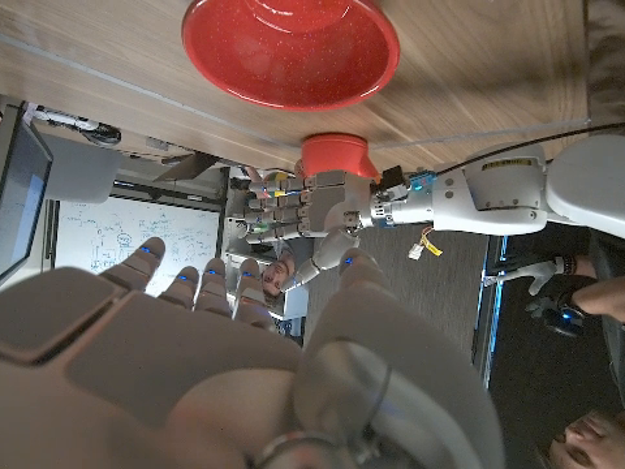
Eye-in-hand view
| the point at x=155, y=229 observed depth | 81.7in |
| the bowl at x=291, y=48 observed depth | 10.8in |
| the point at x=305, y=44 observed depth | 10.8in |
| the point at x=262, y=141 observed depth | 24.8in |
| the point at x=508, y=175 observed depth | 12.7in |
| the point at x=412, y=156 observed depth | 25.9in |
